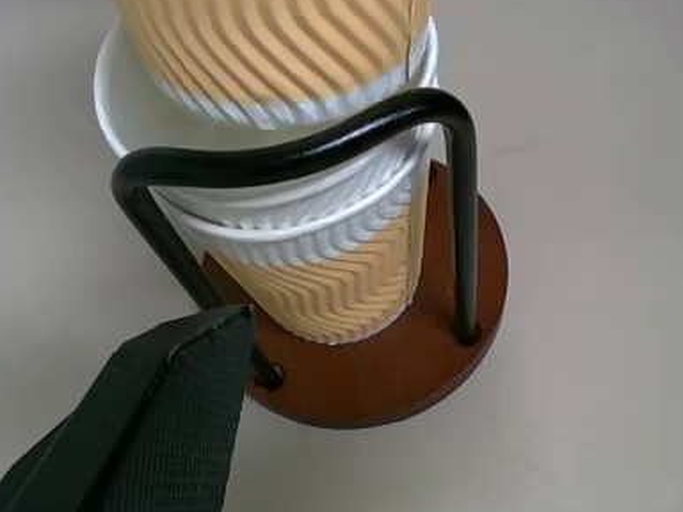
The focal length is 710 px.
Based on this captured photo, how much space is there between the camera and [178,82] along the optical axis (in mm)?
117

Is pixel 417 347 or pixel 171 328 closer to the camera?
pixel 171 328

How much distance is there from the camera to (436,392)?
21.1 centimetres

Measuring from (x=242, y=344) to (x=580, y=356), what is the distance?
0.152m

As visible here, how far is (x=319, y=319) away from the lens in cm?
20.1

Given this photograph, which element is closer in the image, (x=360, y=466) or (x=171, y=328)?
(x=171, y=328)

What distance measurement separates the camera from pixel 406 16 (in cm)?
11.5

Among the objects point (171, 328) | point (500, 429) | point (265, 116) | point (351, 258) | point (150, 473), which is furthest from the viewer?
point (500, 429)

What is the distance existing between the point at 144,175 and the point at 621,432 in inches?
6.43

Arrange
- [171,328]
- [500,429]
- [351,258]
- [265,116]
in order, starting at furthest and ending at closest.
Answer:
[500,429] > [351,258] > [265,116] > [171,328]

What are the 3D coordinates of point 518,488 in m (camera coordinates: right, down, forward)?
(0.054, 0.071, 0.206)

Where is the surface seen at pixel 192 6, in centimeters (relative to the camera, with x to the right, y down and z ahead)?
(-2.0, -3.5, 10.0)

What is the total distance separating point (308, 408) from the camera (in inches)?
8.44

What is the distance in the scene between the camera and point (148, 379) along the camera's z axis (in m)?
0.074

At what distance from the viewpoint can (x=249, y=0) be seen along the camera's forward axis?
9.8 cm

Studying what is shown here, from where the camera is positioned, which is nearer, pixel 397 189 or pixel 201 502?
pixel 201 502

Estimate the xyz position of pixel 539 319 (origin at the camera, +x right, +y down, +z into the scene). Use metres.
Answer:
(0.067, 0.021, 0.228)

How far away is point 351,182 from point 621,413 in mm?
132

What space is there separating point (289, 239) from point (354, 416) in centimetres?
8.6

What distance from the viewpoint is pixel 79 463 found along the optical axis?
0.213 ft

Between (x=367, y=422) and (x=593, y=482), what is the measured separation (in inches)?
2.82

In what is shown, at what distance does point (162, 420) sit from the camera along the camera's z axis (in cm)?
7.3

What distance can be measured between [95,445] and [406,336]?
0.160m
